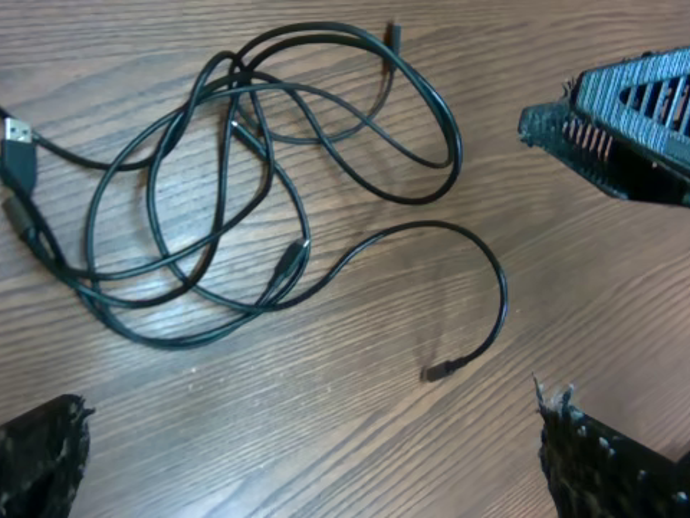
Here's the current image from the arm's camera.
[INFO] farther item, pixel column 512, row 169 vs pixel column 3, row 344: pixel column 512, row 169
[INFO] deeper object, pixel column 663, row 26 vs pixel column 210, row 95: pixel column 663, row 26
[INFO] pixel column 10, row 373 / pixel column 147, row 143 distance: 15.6 centimeters
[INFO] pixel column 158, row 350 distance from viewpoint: 28.5 centimeters
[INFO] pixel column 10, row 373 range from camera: 24.8 centimeters
